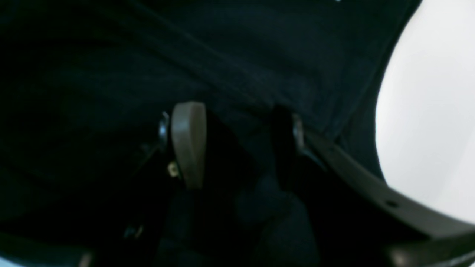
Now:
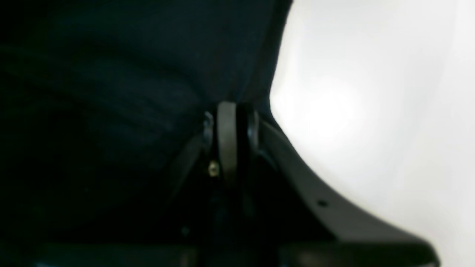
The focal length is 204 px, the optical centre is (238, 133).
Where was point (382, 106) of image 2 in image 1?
[453, 104]
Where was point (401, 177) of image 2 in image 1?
[457, 169]
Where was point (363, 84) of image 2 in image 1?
[441, 83]
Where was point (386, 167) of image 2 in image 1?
[447, 158]
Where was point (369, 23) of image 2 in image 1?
[453, 31]
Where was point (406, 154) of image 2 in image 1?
[465, 148]
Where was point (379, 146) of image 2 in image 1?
[445, 139]
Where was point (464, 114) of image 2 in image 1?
out of view
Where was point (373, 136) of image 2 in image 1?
[441, 129]
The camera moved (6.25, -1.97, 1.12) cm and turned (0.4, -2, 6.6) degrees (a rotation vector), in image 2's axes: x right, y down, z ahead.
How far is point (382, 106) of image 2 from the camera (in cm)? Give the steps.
In image 1: (453, 104)
Lens distortion: small
Corrected for the turn = (453, 104) rotated by (-0.4, 2, -6.6) degrees = (463, 79)
Parallax in x = 463 - 382 = 81 px
Pixels from centre = 463 - 238 = 225 px
Depth = (focal length * move right - pixels from centre * move ahead) / parallax = (204 * 6.25 - 225 * 1.12) / 81 = (1275 - 252) / 81 = 1023 / 81 = 12.6 cm
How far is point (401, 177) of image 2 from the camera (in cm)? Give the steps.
In image 1: (457, 169)
Lens distortion: too large to triangulate
Depth by eye: about 12.7 cm
